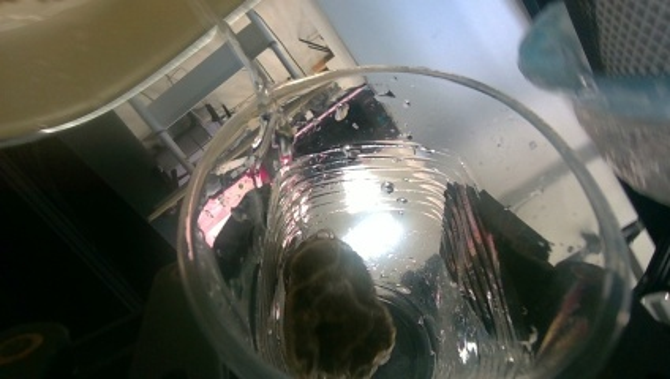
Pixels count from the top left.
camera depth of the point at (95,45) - 11cm
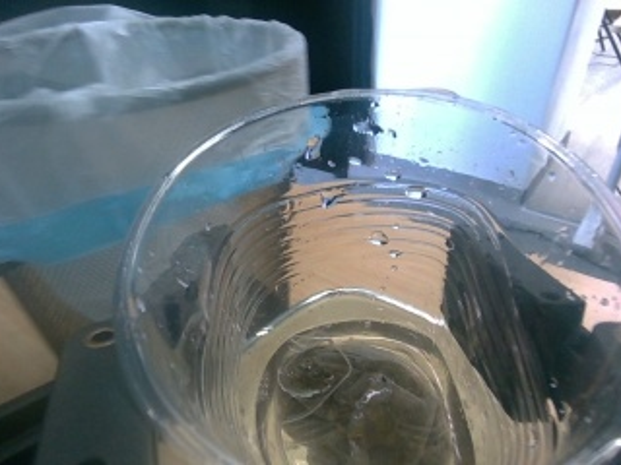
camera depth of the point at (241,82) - 20cm
